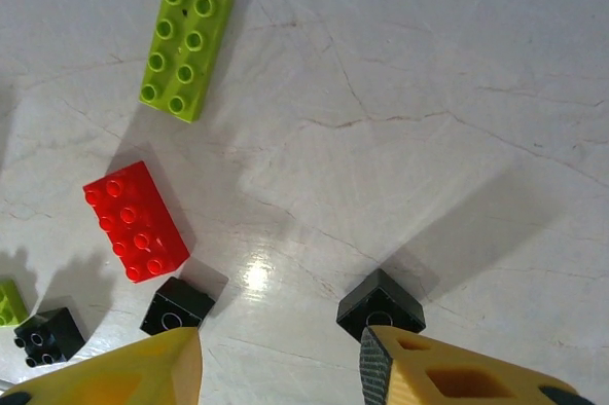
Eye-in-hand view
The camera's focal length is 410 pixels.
Q1. From the viewpoint of someone facing the lens, which side is the black cube at (x=382, y=303) on when compared to the red brick at (x=137, y=220), left or right?
A1. left

Q2. After swapping the red brick at (x=137, y=220) with the black cube at (x=382, y=303), is the red brick at (x=137, y=220) on the left or right side of the black cube at (x=382, y=303), as seen by the camera?
A2. right

Q3. Viewed in portrait after a clockwise quarter-turn, does the green brick at (x=185, y=46) lie toward the bottom or top?
A3. top

Q4. Of the two upright gridlines in a rule-of-thirds overlay, which one, left or right, is closer to the green brick at (x=185, y=46)?
A4. left

Q5. Compared with the black cube at (x=382, y=303), does the green brick at (x=185, y=46) have more room between it and the photo's bottom edge?
A5. yes

